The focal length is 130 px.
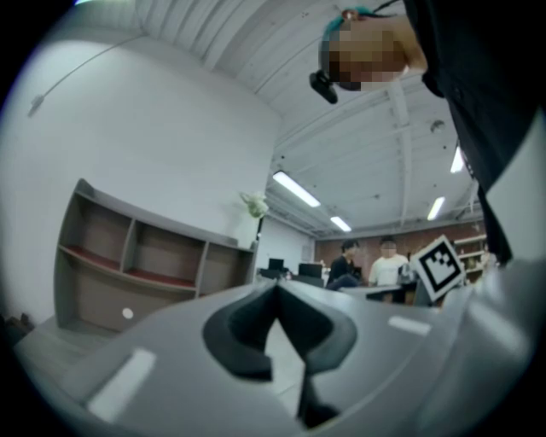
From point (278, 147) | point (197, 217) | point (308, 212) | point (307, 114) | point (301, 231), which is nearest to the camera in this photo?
point (197, 217)

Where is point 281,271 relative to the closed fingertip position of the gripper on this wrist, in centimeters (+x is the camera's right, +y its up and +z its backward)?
(17.8, -128.4, -296.6)

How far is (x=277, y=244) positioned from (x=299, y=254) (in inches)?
46.14

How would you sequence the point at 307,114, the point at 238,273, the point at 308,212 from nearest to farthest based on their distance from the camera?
the point at 238,273, the point at 307,114, the point at 308,212

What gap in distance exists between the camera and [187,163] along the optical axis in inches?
23.10

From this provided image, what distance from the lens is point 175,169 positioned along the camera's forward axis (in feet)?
1.776

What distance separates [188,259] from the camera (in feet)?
1.733

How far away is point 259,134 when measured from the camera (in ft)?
3.301

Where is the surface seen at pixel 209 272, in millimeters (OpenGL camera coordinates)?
(-332, -281, -597)

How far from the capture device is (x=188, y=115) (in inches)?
23.24

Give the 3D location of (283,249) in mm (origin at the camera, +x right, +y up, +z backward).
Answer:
(350, -1096, -4429)

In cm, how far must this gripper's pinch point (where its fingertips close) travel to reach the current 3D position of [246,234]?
55.9

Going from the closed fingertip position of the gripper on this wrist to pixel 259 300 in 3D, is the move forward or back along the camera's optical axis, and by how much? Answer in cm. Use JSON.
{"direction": "back", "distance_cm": 2.5}

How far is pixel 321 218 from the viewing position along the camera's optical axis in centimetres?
406.4

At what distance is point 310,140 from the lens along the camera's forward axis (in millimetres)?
1610

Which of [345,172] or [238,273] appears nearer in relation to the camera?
[238,273]

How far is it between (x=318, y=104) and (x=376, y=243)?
15.387 ft

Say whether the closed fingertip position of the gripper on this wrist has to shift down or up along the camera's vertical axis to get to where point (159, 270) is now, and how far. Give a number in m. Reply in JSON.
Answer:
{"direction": "down", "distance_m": 0.178}

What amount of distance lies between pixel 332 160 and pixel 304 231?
3.254 meters

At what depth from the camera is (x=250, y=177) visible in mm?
871

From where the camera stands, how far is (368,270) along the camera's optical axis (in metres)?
3.736

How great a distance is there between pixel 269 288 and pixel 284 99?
173.0cm

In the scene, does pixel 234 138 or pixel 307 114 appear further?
pixel 307 114

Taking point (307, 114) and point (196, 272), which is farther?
point (307, 114)

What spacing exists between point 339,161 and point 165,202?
2.252 m

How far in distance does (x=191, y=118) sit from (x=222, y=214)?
66.1 cm

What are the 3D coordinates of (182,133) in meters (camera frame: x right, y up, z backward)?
(-0.527, 0.490, -0.567)
